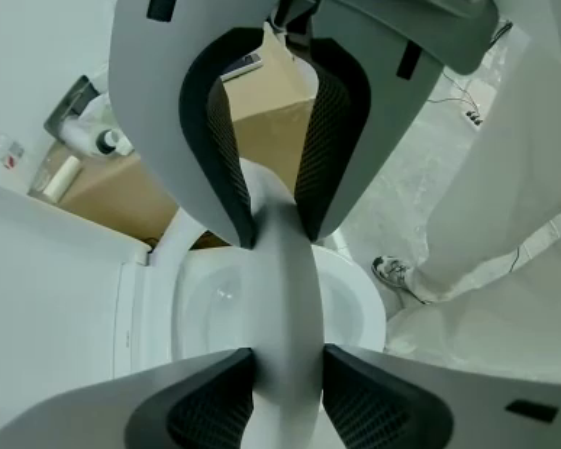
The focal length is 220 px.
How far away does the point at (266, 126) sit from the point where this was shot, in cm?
Close to 32.9 cm.

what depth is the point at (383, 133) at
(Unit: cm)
About 8.6 cm.

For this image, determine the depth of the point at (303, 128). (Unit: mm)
That's 341 mm.

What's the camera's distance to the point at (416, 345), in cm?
59.6 cm or so.

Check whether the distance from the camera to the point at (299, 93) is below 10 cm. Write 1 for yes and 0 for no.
0

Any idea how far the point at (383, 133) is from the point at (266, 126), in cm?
Somewhere around 27.6 cm.

